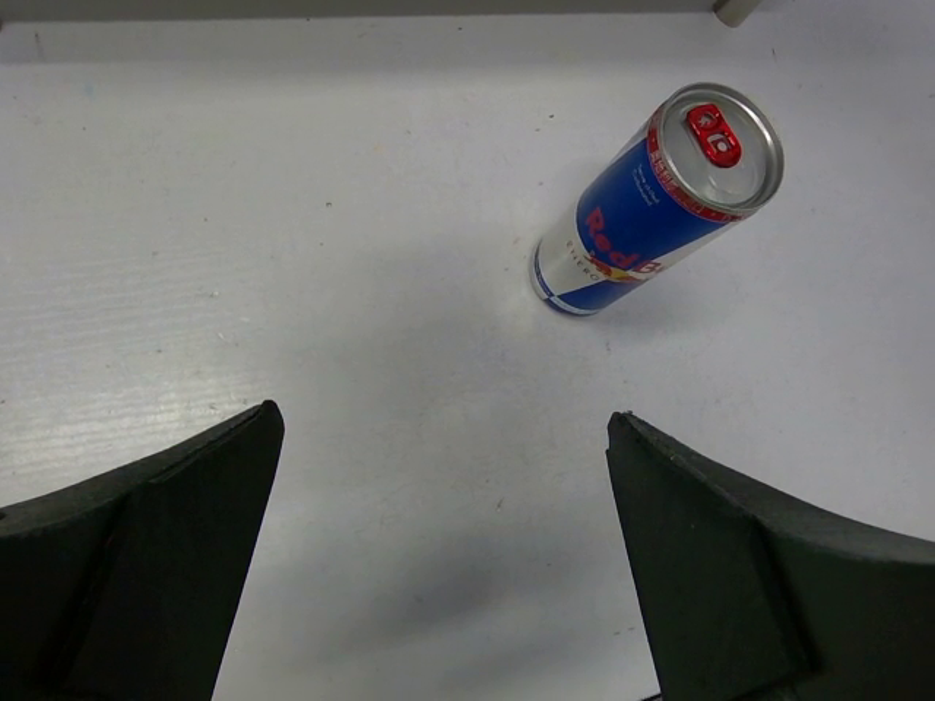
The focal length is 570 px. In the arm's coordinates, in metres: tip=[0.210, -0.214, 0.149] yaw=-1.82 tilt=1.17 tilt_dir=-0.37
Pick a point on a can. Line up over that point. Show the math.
Can: at (658, 205)
Spot straight below the gripper: (374, 462)
Offset right in the picture: about 0.083 m
Offset up in the picture: about 0.086 m
Picture right, in the arm's axes = (cos(yaw), sin(yaw)) = (cos(-1.82), sin(-1.82)) = (-0.247, -0.969)
Picture up, in the arm's axes = (-sin(yaw), cos(yaw)) = (0.969, -0.247)
Move = offset right * picture right + offset up * picture up = 0.083 * (-0.247, -0.969) + 0.086 * (0.969, -0.247) = (0.063, -0.102) m
Target = tip + move = (0.210, -0.214) + (0.063, -0.102) = (0.273, -0.316) m
Distance to move = sqrt(0.063^2 + (-0.102)^2) = 0.120 m
Lined up already (within 0.02 m)? 0.120 >= 0.02, so no
